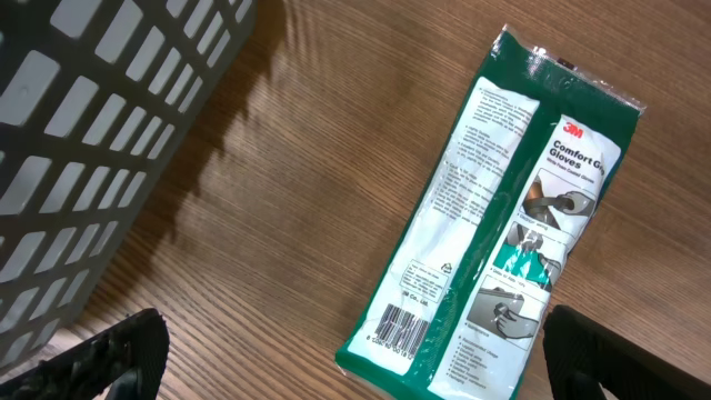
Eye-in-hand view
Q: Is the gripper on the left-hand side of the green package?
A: Yes
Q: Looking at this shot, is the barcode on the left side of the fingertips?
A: No
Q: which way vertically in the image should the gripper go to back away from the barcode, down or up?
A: Up
